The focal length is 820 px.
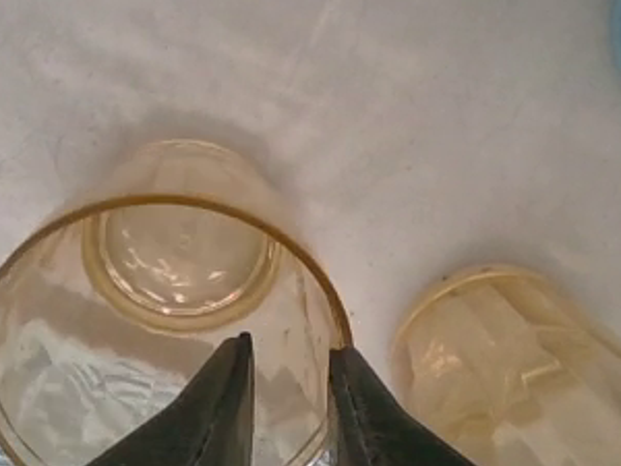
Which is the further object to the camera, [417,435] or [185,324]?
[185,324]

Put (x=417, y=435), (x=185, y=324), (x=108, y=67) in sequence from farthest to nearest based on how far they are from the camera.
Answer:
(x=185, y=324) → (x=108, y=67) → (x=417, y=435)

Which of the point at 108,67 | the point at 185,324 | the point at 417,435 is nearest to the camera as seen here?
the point at 417,435

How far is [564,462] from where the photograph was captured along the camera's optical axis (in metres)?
0.148

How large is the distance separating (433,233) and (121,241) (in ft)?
0.291

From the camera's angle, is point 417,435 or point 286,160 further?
point 286,160

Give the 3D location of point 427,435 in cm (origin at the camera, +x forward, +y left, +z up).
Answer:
(9.8, -1.4, -2.5)

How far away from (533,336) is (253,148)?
0.088 metres

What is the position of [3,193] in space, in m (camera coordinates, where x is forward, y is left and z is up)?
(0.221, 0.084, 0.011)

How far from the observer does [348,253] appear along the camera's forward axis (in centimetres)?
23.6

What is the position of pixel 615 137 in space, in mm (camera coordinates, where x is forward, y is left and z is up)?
(230, -86, 27)

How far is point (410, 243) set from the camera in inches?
9.32

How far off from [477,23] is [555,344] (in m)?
0.087

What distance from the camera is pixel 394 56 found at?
217mm

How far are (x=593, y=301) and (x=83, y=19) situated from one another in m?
0.168

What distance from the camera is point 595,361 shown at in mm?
176

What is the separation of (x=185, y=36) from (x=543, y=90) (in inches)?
3.83

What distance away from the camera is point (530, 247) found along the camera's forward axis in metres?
0.241

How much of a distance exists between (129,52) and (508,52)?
0.327ft

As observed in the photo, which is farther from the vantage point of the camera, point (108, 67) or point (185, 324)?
point (185, 324)

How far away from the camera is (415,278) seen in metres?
0.241

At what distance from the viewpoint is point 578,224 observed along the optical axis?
239 mm

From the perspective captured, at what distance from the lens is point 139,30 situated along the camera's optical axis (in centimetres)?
20.9
